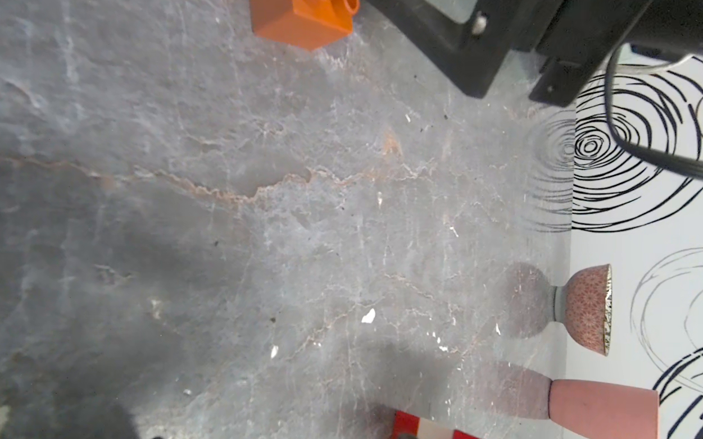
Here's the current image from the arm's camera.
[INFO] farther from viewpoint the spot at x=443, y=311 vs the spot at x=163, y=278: spot at x=443, y=311
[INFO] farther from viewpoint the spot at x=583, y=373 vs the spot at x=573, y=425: spot at x=583, y=373
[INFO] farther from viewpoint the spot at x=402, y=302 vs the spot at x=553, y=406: spot at x=553, y=406
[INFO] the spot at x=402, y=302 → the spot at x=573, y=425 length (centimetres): 47.5
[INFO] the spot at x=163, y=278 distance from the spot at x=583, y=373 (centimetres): 79.8
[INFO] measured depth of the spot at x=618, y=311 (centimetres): 72.0
